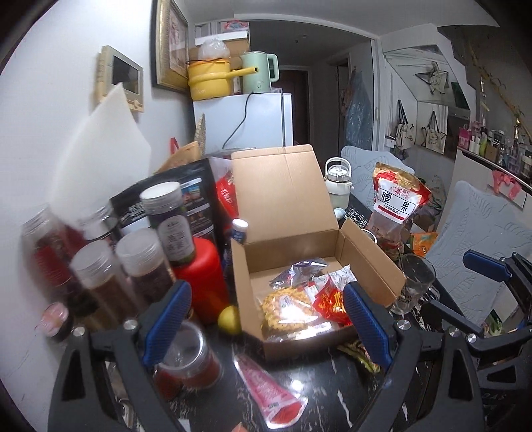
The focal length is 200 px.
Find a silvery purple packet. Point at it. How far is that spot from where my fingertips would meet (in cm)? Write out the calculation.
Where the fingertips would meet: at (264, 278), depth: about 13.1 cm
Silvery purple packet: at (299, 271), depth: about 42.9 cm
Forward = object depth - fingertip depth = 42.9 - 13.1 = 29.8 cm
Right of the fingertips: about 7.5 cm
Down from the fingertips: about 6.5 cm
Distance = sqrt(forward^2 + right^2 + down^2) = sqrt(29.8^2 + 7.5^2 + 6.5^2) = 31.4 cm
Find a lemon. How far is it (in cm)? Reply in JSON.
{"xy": [229, 319], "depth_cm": 32.3}
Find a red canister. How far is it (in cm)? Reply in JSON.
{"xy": [199, 272], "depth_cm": 29.8}
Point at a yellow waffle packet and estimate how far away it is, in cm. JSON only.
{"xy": [286, 304], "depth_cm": 32.1}
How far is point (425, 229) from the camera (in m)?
1.565
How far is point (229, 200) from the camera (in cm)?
55.5
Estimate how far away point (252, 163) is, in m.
0.509
